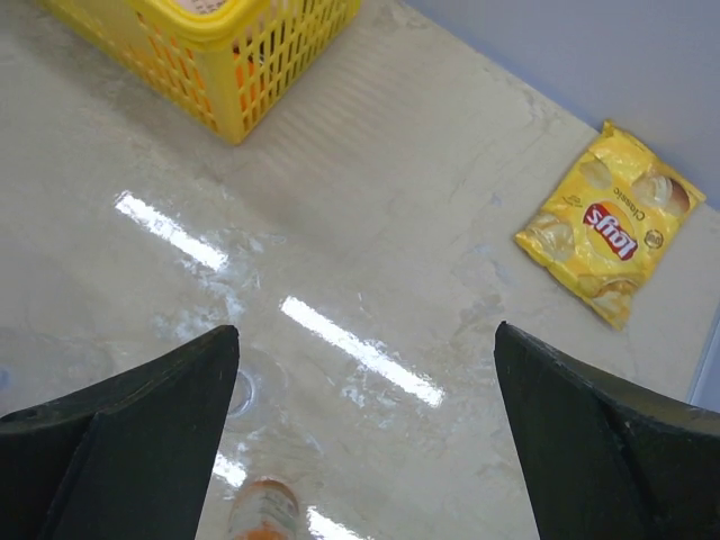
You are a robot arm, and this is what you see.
Q1. Could you tell me how far to the left or right the orange bottle at (264, 506) is from the fingers? Answer in a sentence.
A1. The lateral move that lines the hand up with the orange bottle at (264, 506) is 8.7 centimetres left.

Q2. Question for the scene: gripper goes 2 centimetres ahead in its facing direction — is the orange bottle at (264, 506) still beyond it? Answer yes or no.
A2. no

